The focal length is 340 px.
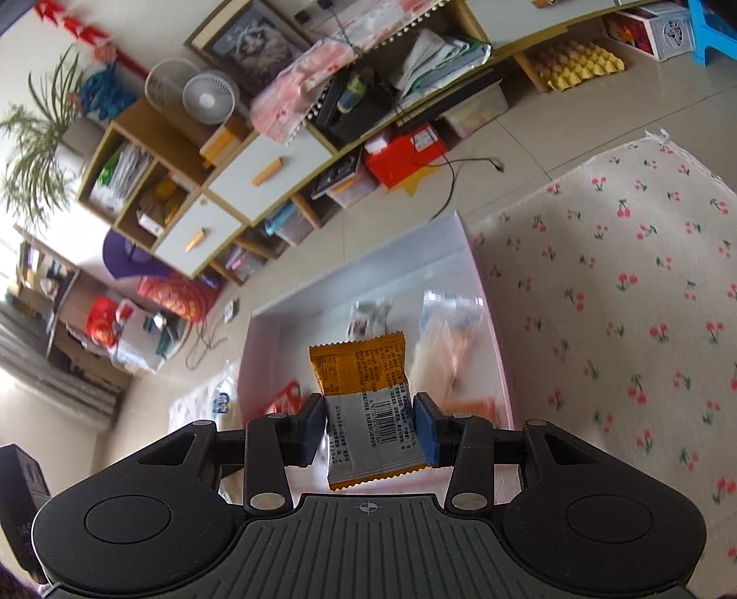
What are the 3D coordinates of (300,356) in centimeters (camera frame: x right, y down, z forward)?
(-7.3, 4.1, 35.5)

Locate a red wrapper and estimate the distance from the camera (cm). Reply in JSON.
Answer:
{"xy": [283, 399], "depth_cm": 29.8}

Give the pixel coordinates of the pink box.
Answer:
(500,369)

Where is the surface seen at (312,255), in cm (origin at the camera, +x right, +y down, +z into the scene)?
(-18.9, -20.6, 110.8)

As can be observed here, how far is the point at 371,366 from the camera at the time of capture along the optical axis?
0.428 feet

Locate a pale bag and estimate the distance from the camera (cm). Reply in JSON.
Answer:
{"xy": [445, 346], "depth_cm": 23.4}

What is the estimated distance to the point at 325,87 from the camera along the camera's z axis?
73.7 cm

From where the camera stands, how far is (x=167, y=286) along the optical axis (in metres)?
1.314

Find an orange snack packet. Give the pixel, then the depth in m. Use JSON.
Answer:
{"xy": [369, 396], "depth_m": 0.126}

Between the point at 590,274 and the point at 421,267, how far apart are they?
0.151 meters

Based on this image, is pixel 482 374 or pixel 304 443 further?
pixel 482 374

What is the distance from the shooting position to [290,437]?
0.093 meters

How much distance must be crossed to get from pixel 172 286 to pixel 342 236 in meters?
0.835

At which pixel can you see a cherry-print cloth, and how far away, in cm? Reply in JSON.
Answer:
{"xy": [622, 300], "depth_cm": 18.6}

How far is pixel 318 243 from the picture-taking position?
1121 mm

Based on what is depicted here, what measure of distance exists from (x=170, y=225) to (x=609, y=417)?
1262 mm

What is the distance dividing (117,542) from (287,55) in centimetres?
119.6

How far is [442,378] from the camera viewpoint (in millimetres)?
228

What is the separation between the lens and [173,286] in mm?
1327

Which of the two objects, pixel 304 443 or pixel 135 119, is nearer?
pixel 304 443

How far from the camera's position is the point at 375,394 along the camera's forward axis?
0.414 feet

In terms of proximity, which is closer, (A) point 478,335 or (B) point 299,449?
(B) point 299,449
